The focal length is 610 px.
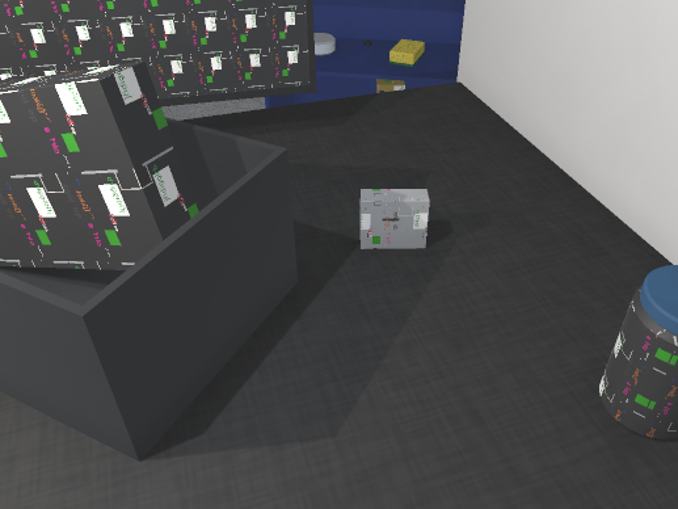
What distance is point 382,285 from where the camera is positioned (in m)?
0.693

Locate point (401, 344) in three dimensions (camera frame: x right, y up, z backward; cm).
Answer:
(6.5, -9.2, -62.0)

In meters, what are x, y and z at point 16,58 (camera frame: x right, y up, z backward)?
(-0.403, 0.245, -0.791)

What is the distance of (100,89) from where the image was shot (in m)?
0.518

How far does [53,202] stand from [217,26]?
34.1 centimetres

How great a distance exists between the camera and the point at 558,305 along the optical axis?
2.169 ft

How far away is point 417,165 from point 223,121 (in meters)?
0.341

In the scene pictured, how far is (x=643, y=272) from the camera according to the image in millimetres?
702

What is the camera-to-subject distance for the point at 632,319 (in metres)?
0.489

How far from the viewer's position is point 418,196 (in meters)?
0.709

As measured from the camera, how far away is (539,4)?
34.07 inches

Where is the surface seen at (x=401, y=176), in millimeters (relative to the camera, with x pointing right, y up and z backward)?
(92, 112, -879)

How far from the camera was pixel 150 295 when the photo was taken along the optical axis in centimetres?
47.3

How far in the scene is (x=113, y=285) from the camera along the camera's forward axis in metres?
0.441
